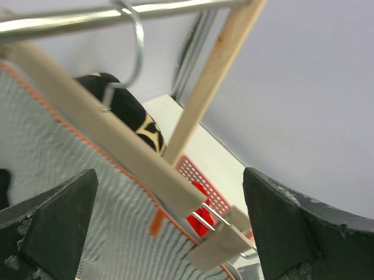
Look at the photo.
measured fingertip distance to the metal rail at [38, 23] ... 3.8 inches
